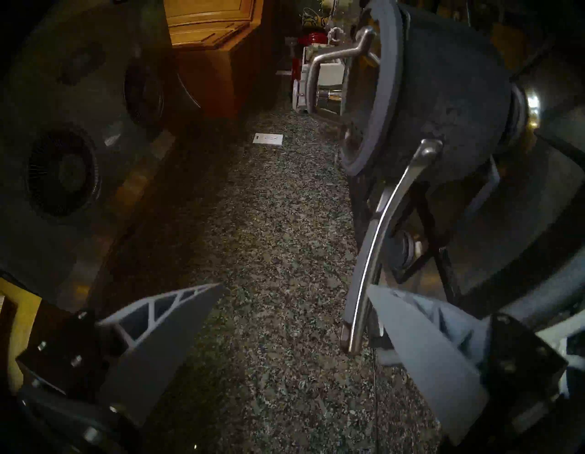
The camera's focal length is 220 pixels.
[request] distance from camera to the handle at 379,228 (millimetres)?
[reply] 168 mm.
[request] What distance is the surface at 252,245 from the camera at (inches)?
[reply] 22.2 in.
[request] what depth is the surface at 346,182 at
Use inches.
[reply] 28.7 in.
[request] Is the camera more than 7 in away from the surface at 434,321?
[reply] No.
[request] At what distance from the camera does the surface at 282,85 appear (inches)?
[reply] 47.2 in.
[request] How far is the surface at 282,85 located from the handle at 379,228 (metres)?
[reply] 1.317 m.
